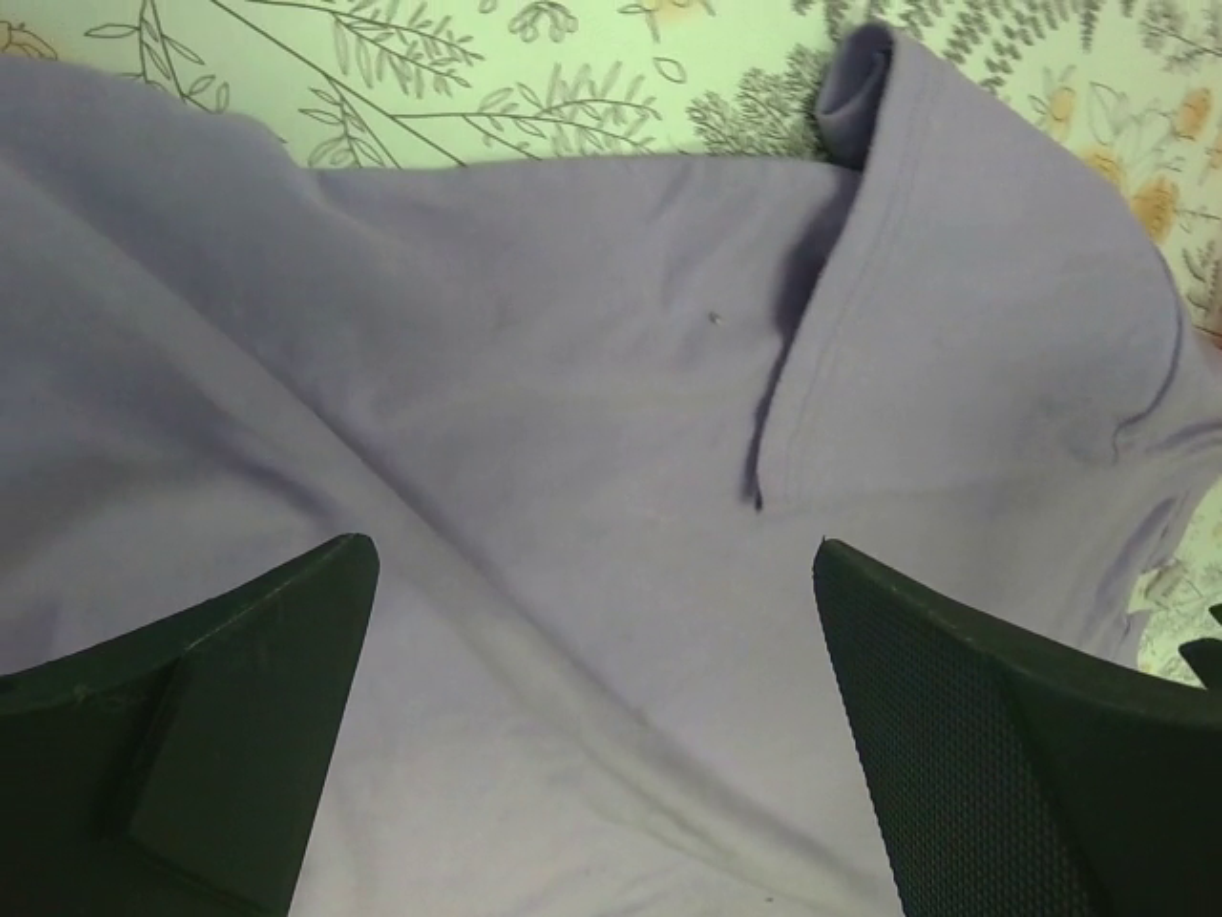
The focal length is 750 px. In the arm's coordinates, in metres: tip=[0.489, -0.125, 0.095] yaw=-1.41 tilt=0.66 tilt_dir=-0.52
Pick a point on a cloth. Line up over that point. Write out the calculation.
Cloth: at (596, 430)
Spot straight below the gripper: (479, 443)
Offset right in the image ≈ 0.035 m
Offset up in the image ≈ -0.002 m
Image right, in the arm's axes = (cos(yaw), sin(yaw)) = (cos(-1.41), sin(-1.41)) = (0.160, -0.987)
Image up, in the arm's axes = (-sin(yaw), cos(yaw)) = (0.987, 0.160)
Move = offset right · image right + offset up · image up = 0.035 · (0.160, -0.987) + (-0.002) · (0.987, 0.160) = (0.004, -0.035) m
Target = tip + move = (0.489, -0.125) + (0.004, -0.035) = (0.493, -0.160) m
Length of the move = √(0.004² + (-0.035)²) = 0.035 m
Lined up before the move (within 0.02 m)? 0.035 ≥ 0.02, so no
